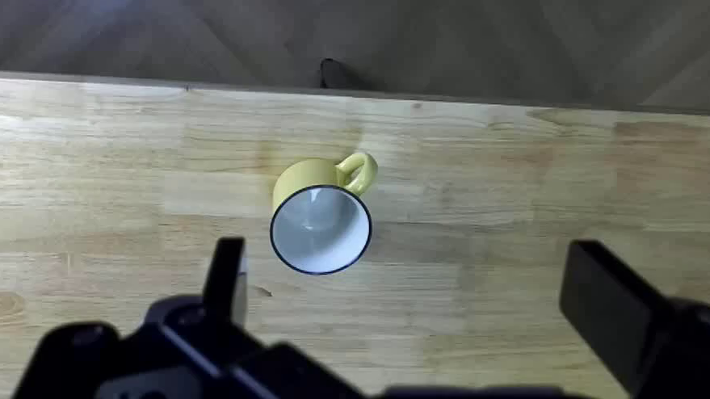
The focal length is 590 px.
Estimate the camera's range to the yellow cup. Use mm. Answer: About 641 millimetres.
How far does the spot at (637, 144) lie from the point of view of this shot? Use mm. Answer: About 669 millimetres.
quick check: the spot at (109, 133) or the spot at (35, 35) closer to cam? Answer: The spot at (109, 133).
Tell which is farther away: the table seen at (18, 219) or the spot at (500, 304). Answer: The spot at (500, 304).
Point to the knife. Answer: I don't see a knife.
